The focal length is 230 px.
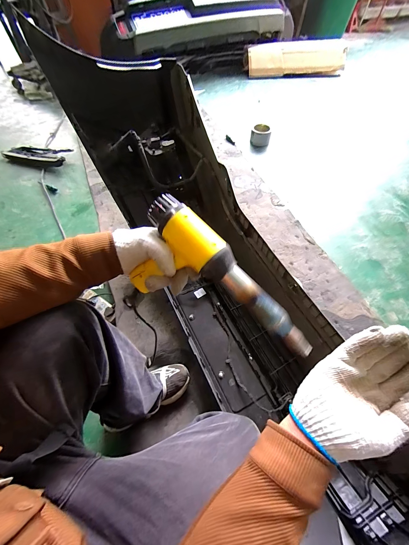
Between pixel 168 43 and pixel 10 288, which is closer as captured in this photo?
pixel 10 288

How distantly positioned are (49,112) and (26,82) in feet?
1.653

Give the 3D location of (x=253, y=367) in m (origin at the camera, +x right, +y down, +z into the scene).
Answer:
(0.164, 0.318, 0.774)

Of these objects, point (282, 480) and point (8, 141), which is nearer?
point (282, 480)

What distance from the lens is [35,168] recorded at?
143.1 cm

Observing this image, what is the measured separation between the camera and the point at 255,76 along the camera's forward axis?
2.240 m

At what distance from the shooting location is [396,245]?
1069mm

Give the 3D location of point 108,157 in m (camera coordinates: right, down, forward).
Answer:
(-0.378, -0.449, 0.909)

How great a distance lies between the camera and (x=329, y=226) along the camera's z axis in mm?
1177

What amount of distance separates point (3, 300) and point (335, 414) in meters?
0.435

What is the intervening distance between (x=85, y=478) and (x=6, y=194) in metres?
1.513

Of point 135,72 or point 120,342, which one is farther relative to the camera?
point 135,72

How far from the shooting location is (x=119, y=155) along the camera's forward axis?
89.6 centimetres

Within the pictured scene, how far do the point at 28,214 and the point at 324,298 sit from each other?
155.0cm

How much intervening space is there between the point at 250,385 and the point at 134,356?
1.278ft

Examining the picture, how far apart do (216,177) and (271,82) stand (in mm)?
1964

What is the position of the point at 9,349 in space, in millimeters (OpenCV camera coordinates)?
(-262, 103, 312)

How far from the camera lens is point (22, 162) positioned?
4.778 feet

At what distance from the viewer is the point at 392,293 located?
950 mm

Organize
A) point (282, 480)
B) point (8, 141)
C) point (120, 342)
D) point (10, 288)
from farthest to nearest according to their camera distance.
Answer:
point (8, 141) → point (120, 342) → point (10, 288) → point (282, 480)

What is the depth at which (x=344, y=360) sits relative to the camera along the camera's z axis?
30.4 cm

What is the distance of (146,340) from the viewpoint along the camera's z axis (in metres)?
0.835

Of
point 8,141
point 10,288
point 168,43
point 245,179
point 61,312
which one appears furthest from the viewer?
point 168,43
